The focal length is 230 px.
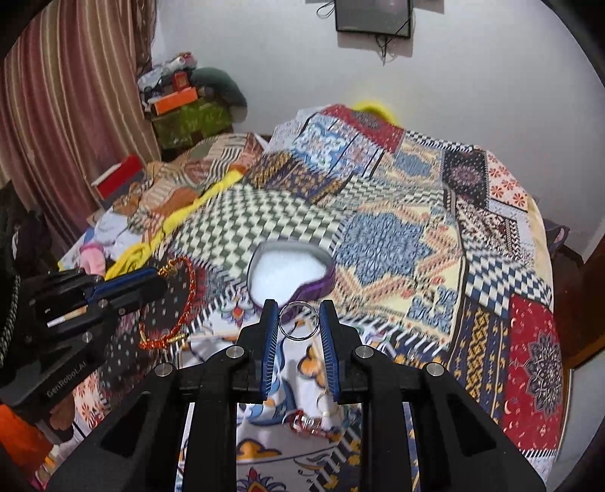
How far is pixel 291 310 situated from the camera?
239 mm

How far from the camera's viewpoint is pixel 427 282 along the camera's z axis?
0.722 feet

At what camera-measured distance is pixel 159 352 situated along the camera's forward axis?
0.22 m

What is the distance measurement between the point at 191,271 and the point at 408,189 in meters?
0.42

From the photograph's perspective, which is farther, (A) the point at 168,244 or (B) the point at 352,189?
(B) the point at 352,189

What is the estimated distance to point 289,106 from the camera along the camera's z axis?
133.0 centimetres

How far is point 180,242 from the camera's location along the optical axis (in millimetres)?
359

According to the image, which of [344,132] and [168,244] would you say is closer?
[168,244]

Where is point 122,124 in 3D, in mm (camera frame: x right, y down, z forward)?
(-1243, -906, 1156)

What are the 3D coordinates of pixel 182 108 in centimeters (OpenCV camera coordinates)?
(-70.1, -88.3, 113.6)

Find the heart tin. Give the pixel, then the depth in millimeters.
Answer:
[289,271], 267 millimeters

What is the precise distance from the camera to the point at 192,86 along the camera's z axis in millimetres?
1098

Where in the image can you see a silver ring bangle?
(299, 326)

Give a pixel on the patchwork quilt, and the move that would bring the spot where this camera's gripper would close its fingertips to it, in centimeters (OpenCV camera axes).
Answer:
(397, 235), offset (13.5, -5.7, 16.0)

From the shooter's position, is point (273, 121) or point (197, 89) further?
point (273, 121)

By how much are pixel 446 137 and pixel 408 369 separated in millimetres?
1437

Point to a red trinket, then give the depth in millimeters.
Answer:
(314, 420), 144 millimeters

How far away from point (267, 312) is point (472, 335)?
222mm

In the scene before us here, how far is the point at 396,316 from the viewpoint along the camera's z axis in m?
0.20

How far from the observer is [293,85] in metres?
1.21

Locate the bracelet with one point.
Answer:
(189,295)

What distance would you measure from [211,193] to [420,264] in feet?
1.50
